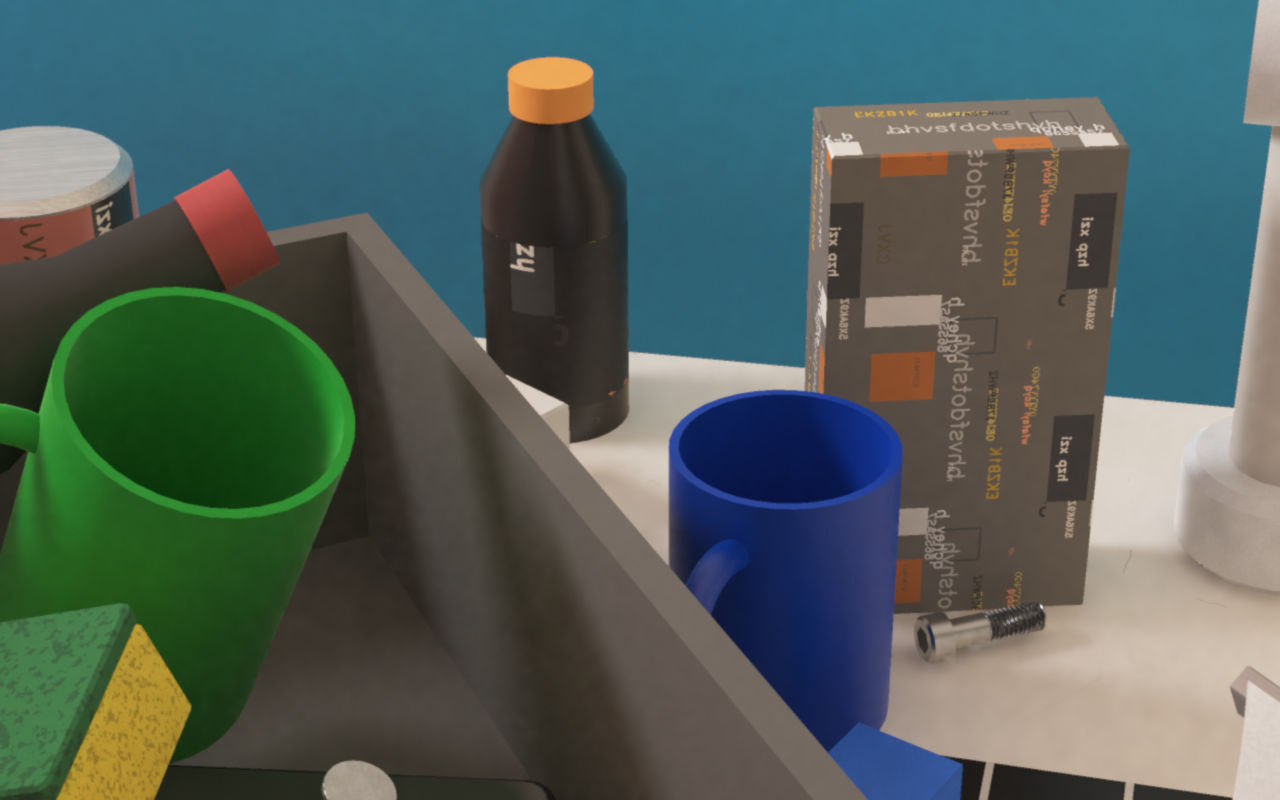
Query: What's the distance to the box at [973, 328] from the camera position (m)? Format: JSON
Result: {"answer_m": 0.739}
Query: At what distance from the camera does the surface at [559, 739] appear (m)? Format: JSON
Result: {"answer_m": 0.678}
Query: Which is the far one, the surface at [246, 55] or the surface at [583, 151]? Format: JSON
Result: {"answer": "surface at [246, 55]"}
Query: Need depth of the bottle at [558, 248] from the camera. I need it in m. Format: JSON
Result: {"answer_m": 0.848}
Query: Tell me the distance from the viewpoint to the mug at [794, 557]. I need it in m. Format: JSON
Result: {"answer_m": 0.683}
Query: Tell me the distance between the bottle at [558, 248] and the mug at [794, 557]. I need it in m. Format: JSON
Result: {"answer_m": 0.206}
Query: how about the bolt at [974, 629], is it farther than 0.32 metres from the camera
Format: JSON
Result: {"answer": true}
